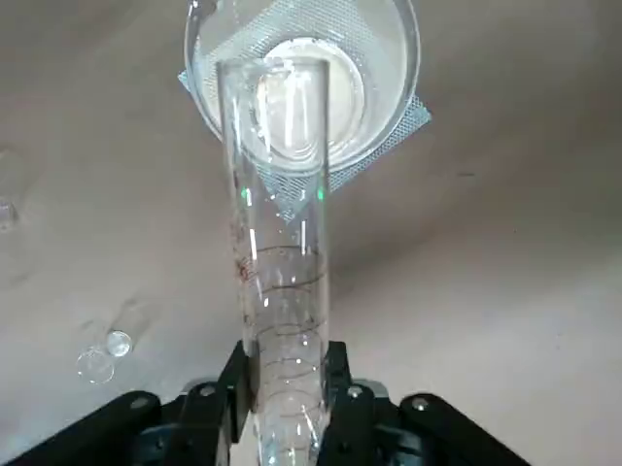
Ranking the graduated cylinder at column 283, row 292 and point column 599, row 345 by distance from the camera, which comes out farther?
point column 599, row 345

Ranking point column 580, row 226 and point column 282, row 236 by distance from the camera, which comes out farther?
point column 580, row 226

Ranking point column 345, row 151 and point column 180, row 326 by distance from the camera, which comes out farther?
point column 180, row 326

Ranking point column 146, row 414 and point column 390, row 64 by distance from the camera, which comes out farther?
point column 390, row 64

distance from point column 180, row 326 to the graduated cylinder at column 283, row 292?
around 33.9 cm

